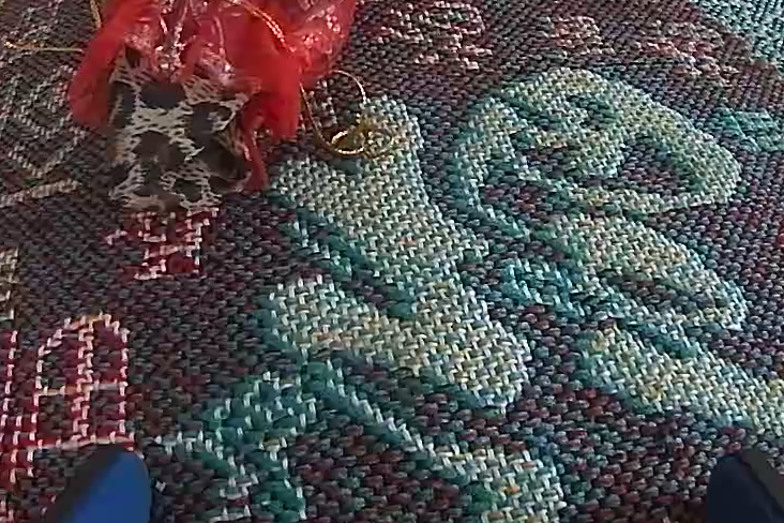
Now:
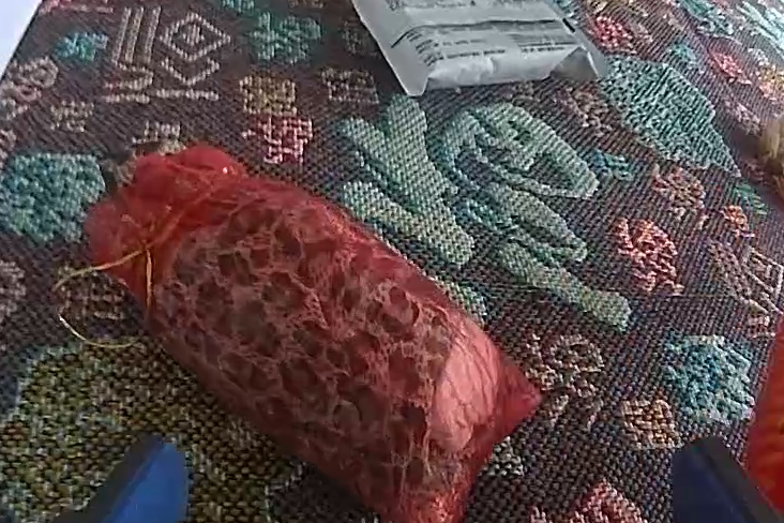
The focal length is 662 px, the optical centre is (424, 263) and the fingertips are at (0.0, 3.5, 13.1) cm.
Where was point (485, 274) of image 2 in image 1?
[559, 412]
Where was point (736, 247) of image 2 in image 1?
out of view
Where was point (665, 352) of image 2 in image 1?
out of view
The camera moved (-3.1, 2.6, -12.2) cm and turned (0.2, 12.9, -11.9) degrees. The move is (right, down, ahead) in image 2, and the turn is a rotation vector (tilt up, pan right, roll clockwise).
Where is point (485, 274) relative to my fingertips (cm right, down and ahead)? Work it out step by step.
Same point in image 1: (559, 412)
Lens distortion: small
Without the rotation = (559, 412) rotated by (-0.2, -12.9, 11.9) degrees = (376, 421)
Shift in y = 421 - 274 = 147 px
Pixels from centre = 421 - 263 = 158 px
Depth = (focal length * move down - pixels from centre * move ahead) / shift = (662 * 2.6 - 158 * (-12.2)) / 147 = (1721.2 - (-1927.6)) / 147 = 3648.8 / 147 = 24.8 cm
Right of the camera = (x - centre x) * depth / focal length = (485 - 424) * 24.8 / 662 = 2.3 cm
Down from the camera = (y - centre y) * depth / focal length = (274 - 263) * 24.8 / 662 = 0.4 cm
Offset = (right, down, depth) - fingertips = (2.3, 0.4, 24.8) - (0.0, 3.5, 13.1) = (2.3, -3.1, 11.7) cm
Between the fingers? no
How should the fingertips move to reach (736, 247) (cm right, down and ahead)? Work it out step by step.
Same point in image 1: out of view, so can't triangulate
Depth ~ 30.8 cm
Right of the camera ~ 15.7 cm
Down from the camera ~ -0.8 cm
Offset = (right, down, depth) - fingertips = (15.7, -0.8, 30.8) - (0.0, 3.5, 13.1) = (15.7, -4.3, 17.7) cm
Between the fingers? no
